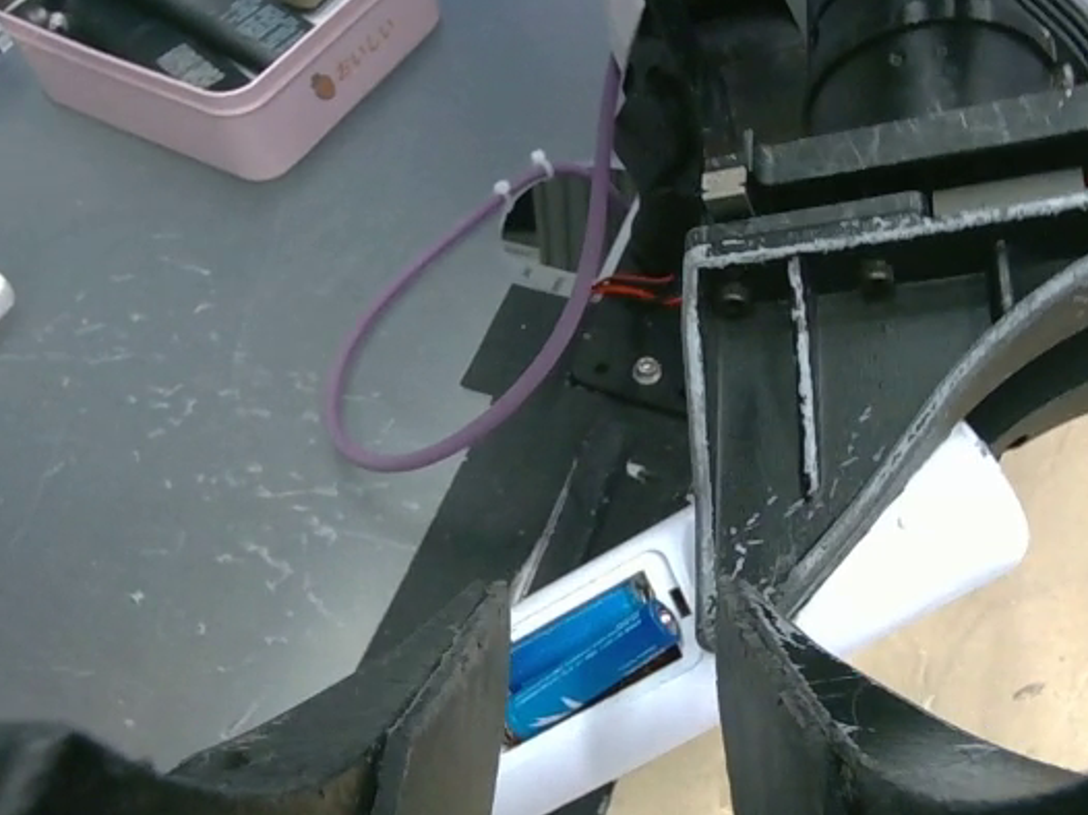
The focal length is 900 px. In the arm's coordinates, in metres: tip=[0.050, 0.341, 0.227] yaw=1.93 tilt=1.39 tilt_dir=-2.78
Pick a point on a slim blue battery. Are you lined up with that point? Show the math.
Slim blue battery: pixel (582, 656)
Spot straight below the gripper: (611, 693)
Offset right in the image ≈ -0.006 m
Offset up in the image ≈ 0.007 m
Image right, in the arm's axes = (cos(yaw), sin(yaw)) = (cos(1.93), sin(1.93)) = (-0.352, 0.936)
Image up, in the arm's axes = (-sin(yaw), cos(yaw)) = (-0.936, -0.352)
Move = offset right × image right + offset up × image up = -0.006 × (-0.352, 0.936) + 0.007 × (-0.936, -0.352) = (-0.004, -0.008) m
Goal = tip + move = (0.050, 0.341) + (-0.004, -0.008) = (0.046, 0.333) m
Length of the move = √((-0.004)² + (-0.008)²) = 0.009 m
Lined up (within 0.02 m)? 0.009 < 0.02, so yes
